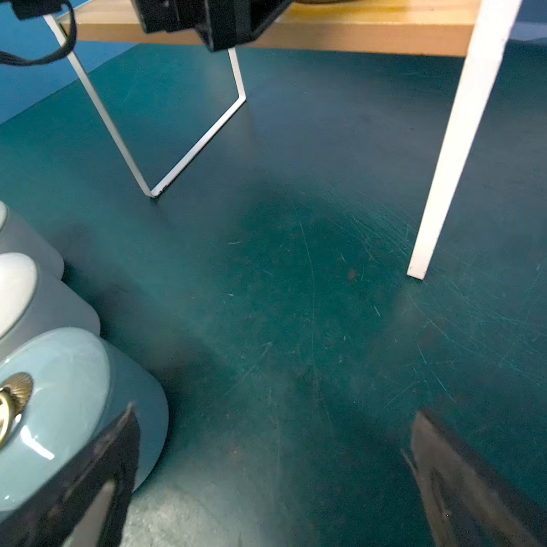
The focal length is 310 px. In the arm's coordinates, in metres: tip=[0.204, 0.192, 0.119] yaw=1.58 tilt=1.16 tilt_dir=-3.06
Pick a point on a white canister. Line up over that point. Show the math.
White canister: pixel (3, 301)
Going straight down, the gripper lands at: (300, 479)
Error right in the picture ≈ -0.171 m
Error up in the picture ≈ 0.077 m
Picture right, in the arm's axes = (cos(yaw), sin(yaw)) = (cos(1.58), sin(1.58)) = (-0.009, 1.000)
Picture up, in the arm's axes = (-sin(yaw), cos(yaw)) = (-1.000, -0.009)
Move = error right * picture right + error up * picture up = -0.171 * (-0.009, 1.000) + 0.077 * (-1.000, -0.009) = (-0.075, -0.172) m
New position = tip + move = (0.204, 0.192) + (-0.075, -0.172) = (0.129, 0.020) m
Distance to move = sqrt((-0.075)^2 + (-0.172)^2) = 0.188 m
Lined up before moving (within 0.02 m)? 0.188 >= 0.02, so no
